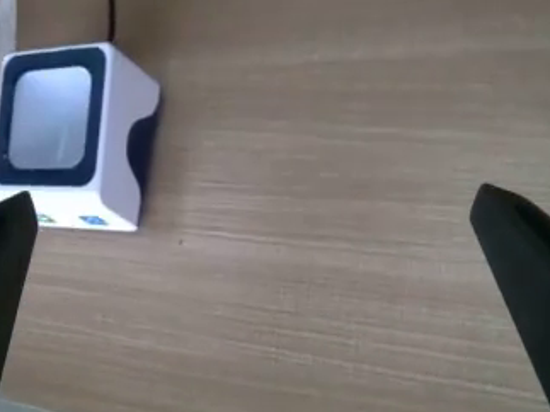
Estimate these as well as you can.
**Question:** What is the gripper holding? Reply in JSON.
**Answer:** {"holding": null}

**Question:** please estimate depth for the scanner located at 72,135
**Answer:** 34.4cm

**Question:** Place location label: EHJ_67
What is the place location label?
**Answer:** The place location label is EHJ_67.

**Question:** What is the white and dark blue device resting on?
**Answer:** It is resting on a light brown wood-grain surface.

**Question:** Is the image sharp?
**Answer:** No, the image is somewhat blurry and low in detail.

